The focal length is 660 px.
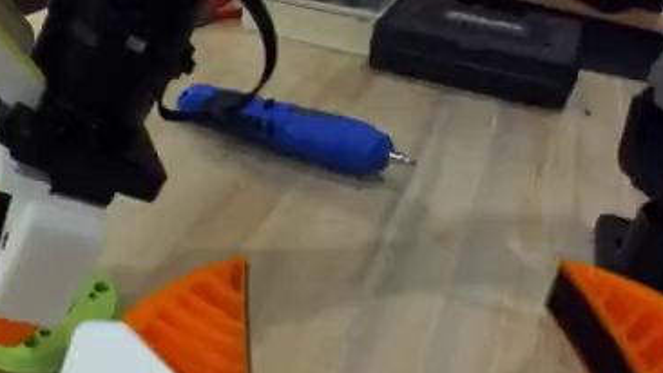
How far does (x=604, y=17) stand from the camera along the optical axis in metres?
1.195

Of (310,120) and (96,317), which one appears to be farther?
(310,120)

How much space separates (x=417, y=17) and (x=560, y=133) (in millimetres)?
239

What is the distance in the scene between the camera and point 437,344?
0.421 meters

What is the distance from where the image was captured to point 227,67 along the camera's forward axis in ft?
2.586

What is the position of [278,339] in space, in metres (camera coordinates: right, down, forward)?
(-0.033, 0.095, 0.403)

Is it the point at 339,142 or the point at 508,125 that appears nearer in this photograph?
the point at 339,142

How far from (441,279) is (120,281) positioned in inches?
8.90

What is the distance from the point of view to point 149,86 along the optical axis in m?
0.274

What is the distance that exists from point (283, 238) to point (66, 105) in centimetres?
25.7

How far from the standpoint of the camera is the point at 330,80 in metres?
0.795

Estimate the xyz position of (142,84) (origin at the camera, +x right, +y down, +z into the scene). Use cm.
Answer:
(-7.9, -4.3, 27.1)

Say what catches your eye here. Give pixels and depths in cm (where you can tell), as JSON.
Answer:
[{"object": "screwdriver", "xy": [288, 127], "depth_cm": 59.5}, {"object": "black case", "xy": [480, 38], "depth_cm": 81.8}, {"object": "vegetable", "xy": [87, 315]}]

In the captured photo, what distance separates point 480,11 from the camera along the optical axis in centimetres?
92.3

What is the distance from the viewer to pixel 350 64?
0.846 m

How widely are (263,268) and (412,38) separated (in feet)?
1.460

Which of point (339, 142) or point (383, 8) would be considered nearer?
point (339, 142)

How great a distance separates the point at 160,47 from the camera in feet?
0.875
